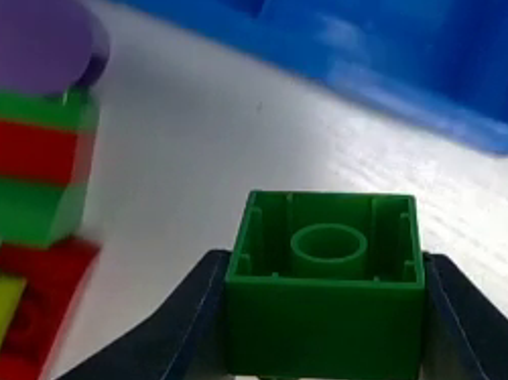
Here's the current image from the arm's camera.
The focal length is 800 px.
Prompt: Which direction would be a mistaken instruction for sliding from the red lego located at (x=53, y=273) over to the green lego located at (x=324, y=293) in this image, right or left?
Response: left

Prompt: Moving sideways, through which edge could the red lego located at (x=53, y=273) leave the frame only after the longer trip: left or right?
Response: right

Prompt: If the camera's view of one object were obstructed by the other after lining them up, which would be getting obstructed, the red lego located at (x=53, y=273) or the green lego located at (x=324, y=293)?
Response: the red lego

